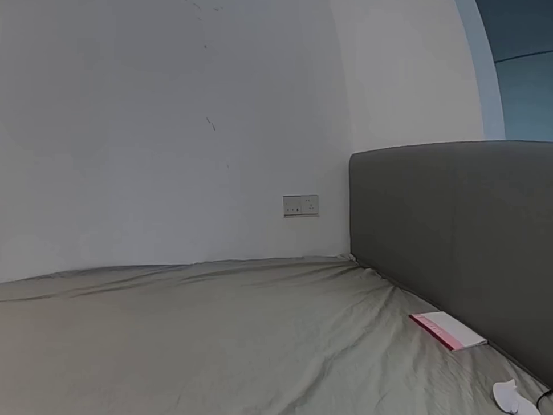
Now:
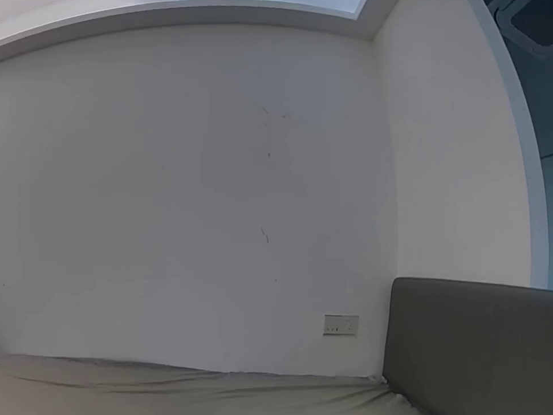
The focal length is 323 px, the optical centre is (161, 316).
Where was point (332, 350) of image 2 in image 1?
[295, 231]
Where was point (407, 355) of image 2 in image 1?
[371, 228]
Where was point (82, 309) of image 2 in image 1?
[41, 227]
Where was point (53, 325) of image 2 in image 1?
[16, 249]
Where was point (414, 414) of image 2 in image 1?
[384, 283]
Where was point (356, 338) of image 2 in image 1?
[318, 217]
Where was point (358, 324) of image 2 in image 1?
[319, 203]
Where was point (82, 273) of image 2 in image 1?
[35, 192]
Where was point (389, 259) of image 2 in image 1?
[342, 138]
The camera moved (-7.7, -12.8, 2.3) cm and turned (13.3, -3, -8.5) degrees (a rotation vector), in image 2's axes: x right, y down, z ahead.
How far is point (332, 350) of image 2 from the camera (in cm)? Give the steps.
In image 1: (295, 231)
Lens distortion: too large to triangulate
Estimated depth ~ 137.8 cm
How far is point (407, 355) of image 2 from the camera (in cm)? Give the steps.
In image 1: (371, 228)
Lens distortion: too large to triangulate
Estimated depth ~ 108.5 cm
